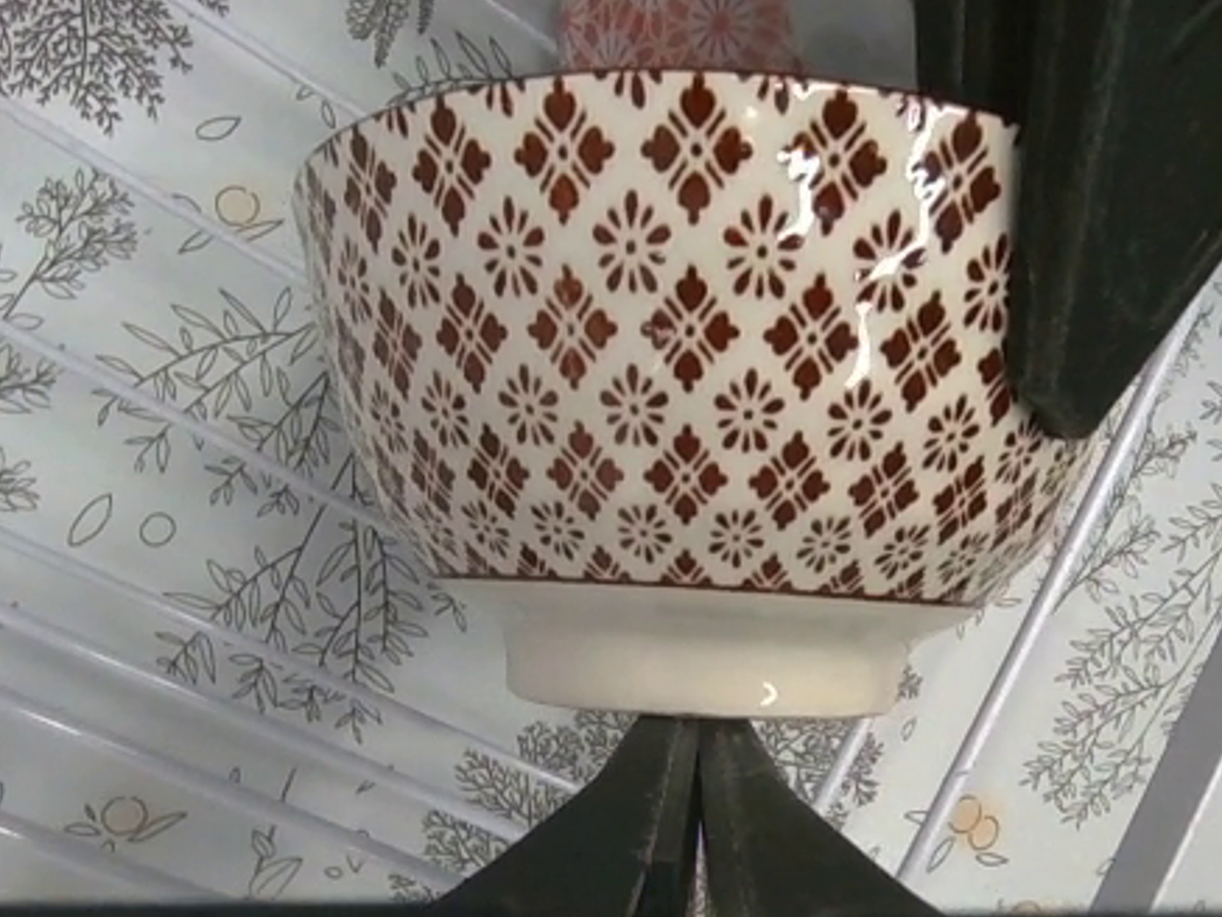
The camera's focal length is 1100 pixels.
Query: What's the camera's distance to the brown patterned bowl seen at (664, 325)?
Result: 10.2 cm
Query: Does the width of the brown patterned bowl seen at (664, 325) exceed 20 cm? Reply YES or NO.
Result: NO
